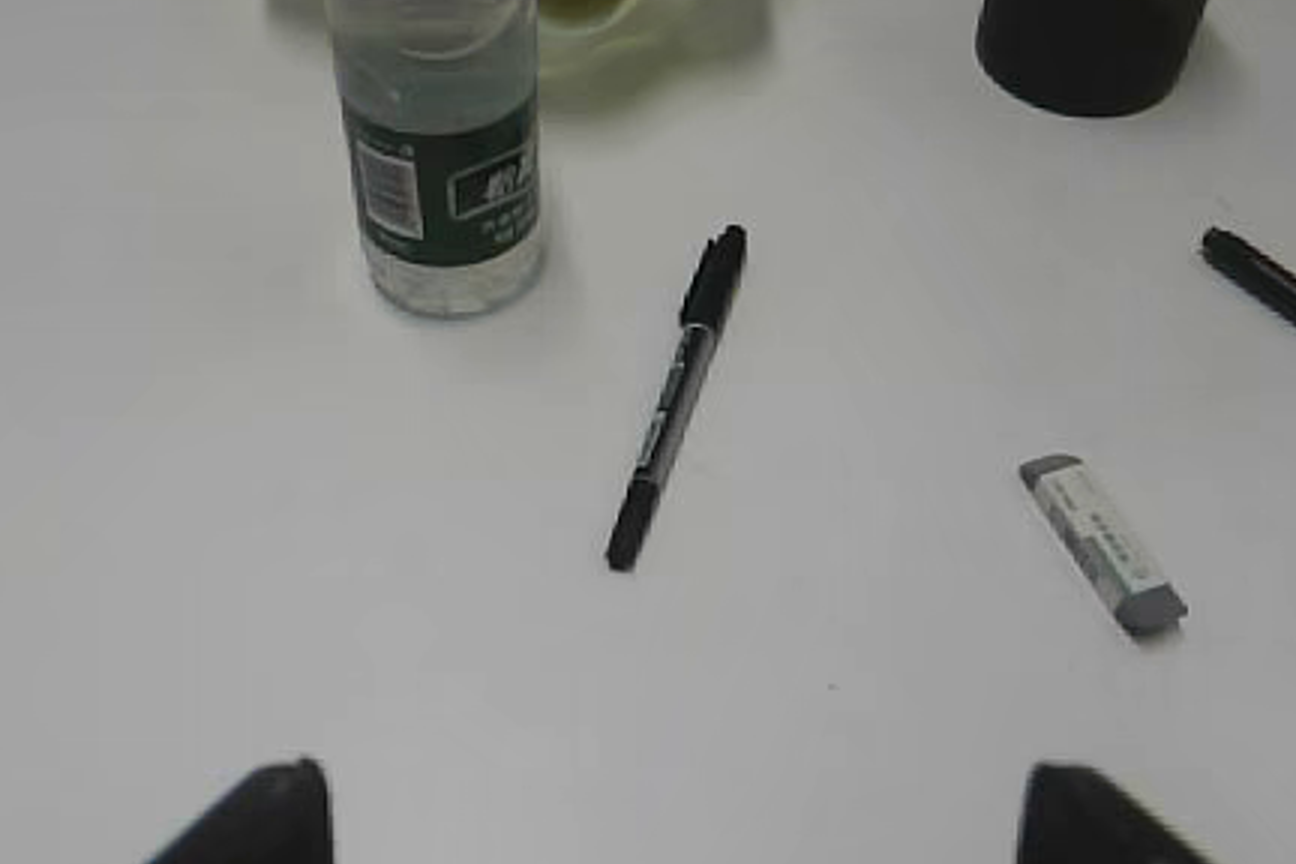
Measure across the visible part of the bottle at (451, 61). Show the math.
True size ≈ 5.6 cm
Edge pixels: (338, 64), (536, 59)
Apparent size = √((536 − 338)² + (64 − 59)²) = 198 px
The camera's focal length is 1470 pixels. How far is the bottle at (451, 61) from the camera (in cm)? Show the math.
Depth = focal length × true size ÷ apparent size = 1470 × 5.6 ÷ 198 = 41.6 cm
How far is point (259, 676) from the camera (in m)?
0.396
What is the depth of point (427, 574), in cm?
41.8
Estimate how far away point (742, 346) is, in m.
0.475
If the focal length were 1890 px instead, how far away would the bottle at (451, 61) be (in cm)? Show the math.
Depth = focal length × true size ÷ apparent size = 1890 × 5.6 ÷ 198 = 53.5 cm
